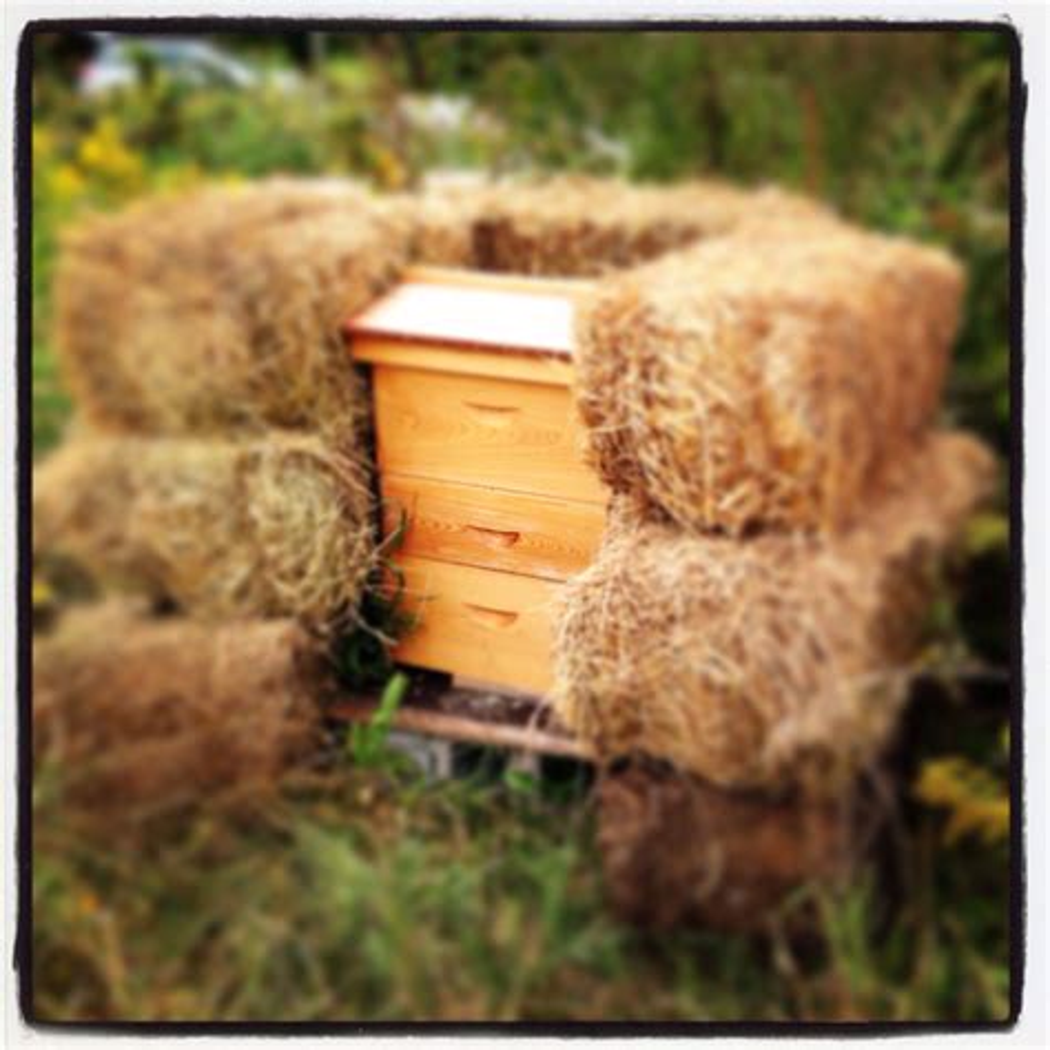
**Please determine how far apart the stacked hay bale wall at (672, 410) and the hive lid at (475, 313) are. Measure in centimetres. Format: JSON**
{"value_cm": 41}

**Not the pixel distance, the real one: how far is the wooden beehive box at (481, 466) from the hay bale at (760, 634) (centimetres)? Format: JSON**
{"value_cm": 57}

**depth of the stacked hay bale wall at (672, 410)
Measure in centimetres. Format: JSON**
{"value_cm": 350}

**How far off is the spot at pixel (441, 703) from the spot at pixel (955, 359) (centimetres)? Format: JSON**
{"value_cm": 113}

